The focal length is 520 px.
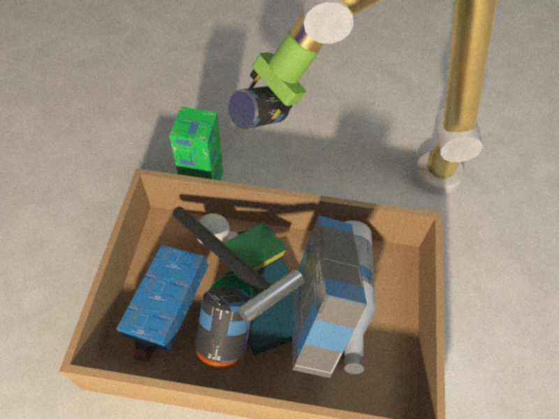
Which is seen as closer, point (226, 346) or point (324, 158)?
point (226, 346)

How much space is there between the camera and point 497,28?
1.470m

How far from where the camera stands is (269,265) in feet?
3.293

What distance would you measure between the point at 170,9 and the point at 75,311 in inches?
35.69

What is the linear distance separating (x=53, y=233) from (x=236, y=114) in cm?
46.1

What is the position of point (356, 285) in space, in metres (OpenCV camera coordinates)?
(0.110, 0.110, 0.743)

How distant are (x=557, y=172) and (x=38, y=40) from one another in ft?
4.435

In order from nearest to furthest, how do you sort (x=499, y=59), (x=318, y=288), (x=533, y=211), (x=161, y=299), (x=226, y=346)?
(x=318, y=288)
(x=226, y=346)
(x=161, y=299)
(x=533, y=211)
(x=499, y=59)

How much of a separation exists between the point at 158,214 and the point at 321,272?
1.553ft

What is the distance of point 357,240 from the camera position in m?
0.962

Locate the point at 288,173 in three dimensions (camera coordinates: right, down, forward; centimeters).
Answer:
(2.1, -8.2, 117.3)

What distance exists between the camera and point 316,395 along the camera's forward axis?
35.90 inches

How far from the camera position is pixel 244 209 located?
1063mm

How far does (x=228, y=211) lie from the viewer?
1.077m

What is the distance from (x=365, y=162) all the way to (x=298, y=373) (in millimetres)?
512

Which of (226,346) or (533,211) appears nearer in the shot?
(226,346)

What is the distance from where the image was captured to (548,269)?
1.064 meters

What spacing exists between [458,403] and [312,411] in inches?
11.78

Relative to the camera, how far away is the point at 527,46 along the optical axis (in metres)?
1.434

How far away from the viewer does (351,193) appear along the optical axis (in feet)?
3.770

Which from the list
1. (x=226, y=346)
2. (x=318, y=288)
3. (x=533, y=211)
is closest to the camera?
(x=318, y=288)

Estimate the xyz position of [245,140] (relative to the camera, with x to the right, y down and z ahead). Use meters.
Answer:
(-0.080, -0.164, 1.221)
